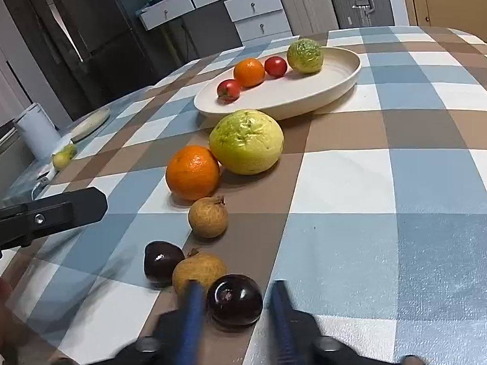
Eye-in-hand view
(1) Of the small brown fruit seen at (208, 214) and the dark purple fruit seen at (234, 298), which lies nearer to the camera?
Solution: The dark purple fruit
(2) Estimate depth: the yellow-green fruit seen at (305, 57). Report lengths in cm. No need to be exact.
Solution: 29 cm
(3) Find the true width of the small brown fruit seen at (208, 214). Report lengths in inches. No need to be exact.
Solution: 1 in
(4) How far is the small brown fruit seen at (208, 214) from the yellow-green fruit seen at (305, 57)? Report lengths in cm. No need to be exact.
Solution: 25 cm
